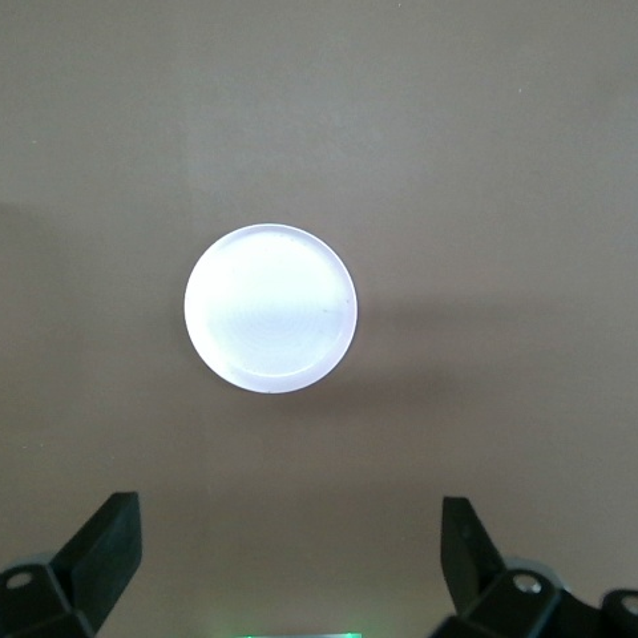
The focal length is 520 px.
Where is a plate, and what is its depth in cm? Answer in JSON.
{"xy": [269, 291], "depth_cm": 56.4}
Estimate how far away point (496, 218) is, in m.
0.555
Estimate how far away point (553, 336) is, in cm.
58.3
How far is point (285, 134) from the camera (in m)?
0.534
